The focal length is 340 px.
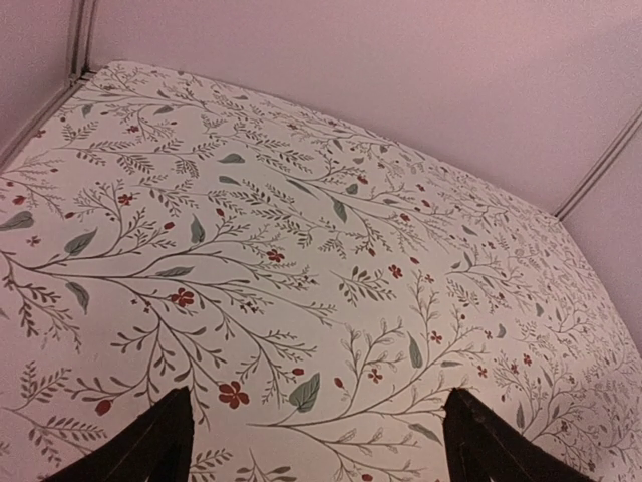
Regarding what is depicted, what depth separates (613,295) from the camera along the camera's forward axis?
2.100 ft

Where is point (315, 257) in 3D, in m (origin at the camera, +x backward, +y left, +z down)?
(-0.307, 0.002, 0.019)

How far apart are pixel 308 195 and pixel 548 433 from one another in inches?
14.63

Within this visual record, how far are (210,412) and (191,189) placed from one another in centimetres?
19.7

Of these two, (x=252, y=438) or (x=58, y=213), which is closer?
(x=252, y=438)

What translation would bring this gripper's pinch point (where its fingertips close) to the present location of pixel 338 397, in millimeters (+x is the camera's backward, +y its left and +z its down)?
(-126, -14, 60)

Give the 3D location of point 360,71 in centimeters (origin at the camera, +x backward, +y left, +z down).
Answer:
(-51.0, -6.9, -26.7)

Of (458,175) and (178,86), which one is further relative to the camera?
(458,175)

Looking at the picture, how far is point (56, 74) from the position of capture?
1.157 ft

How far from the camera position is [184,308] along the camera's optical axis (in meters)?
0.22

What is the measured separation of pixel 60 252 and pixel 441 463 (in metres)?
0.32

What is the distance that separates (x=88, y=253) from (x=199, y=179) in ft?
0.44

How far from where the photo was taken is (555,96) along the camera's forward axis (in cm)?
57.0

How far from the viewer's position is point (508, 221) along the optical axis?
0.59m

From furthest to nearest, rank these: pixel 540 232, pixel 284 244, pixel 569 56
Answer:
pixel 540 232
pixel 569 56
pixel 284 244

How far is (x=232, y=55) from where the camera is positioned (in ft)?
1.51

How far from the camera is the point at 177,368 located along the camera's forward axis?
7.40 inches

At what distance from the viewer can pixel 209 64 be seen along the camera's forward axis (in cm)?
46.4

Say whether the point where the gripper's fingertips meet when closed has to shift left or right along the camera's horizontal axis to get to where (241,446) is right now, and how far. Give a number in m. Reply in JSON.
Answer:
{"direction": "left", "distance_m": 0.045}

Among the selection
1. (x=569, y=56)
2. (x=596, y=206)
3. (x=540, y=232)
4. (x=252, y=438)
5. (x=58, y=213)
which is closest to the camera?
(x=252, y=438)

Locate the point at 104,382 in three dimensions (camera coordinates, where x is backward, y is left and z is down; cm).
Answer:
(-16.1, 12.4, 8.5)

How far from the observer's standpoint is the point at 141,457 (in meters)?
0.06

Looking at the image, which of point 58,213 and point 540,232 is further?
point 540,232

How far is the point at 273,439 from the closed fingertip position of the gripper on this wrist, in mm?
117

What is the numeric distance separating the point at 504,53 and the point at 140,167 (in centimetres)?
60.6

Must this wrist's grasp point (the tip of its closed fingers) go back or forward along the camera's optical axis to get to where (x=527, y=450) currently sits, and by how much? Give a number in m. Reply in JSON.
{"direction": "back", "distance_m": 0.038}

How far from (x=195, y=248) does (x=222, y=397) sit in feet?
0.39
